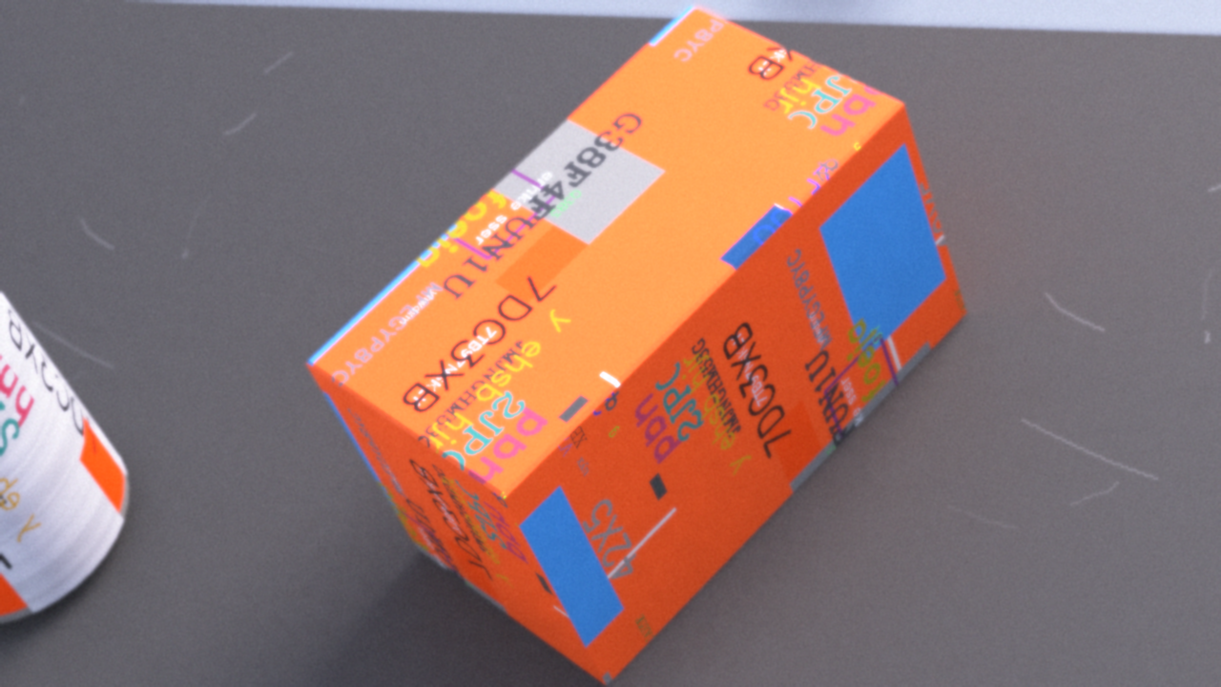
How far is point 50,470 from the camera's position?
0.611 m

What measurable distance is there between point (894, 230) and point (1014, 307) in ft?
0.157

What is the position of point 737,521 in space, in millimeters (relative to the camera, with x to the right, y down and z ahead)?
(29, 40, 579)

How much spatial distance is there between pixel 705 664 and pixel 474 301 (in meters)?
0.094

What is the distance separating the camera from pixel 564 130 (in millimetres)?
583

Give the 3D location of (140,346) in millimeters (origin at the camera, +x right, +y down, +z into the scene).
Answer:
(-125, 1, 686)

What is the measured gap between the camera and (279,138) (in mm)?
724

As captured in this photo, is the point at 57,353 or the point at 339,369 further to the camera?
the point at 57,353

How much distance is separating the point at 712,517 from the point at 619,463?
0.130 ft

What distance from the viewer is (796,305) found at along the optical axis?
56.1 centimetres

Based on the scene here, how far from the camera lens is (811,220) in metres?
0.552

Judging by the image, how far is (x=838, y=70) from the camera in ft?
2.214

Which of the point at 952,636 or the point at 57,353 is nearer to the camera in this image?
the point at 952,636

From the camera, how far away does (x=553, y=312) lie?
21.56 inches

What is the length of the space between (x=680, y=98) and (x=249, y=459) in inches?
6.00

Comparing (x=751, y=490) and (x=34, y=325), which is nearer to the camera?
(x=751, y=490)

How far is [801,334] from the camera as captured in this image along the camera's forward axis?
0.566m
